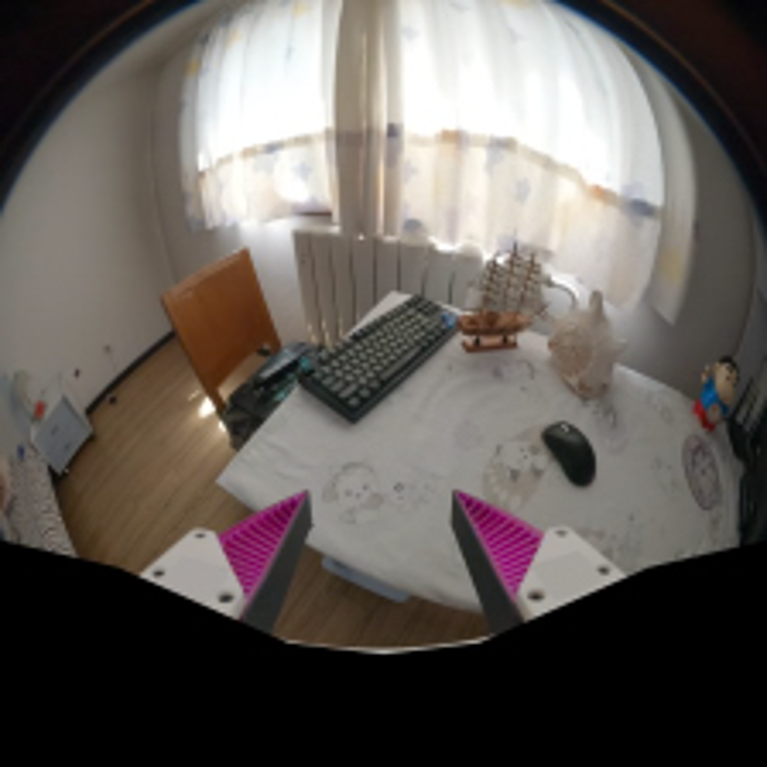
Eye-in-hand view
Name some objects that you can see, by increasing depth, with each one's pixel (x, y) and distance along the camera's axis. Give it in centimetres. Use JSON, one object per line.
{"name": "black computer mouse", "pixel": [573, 453], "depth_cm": 38.6}
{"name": "black keyboard", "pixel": [374, 357], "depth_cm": 52.6}
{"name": "wooden model ship", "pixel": [505, 299], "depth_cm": 52.9}
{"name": "wooden chair", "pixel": [220, 316], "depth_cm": 80.2}
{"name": "white radiator", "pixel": [344, 279], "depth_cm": 101.5}

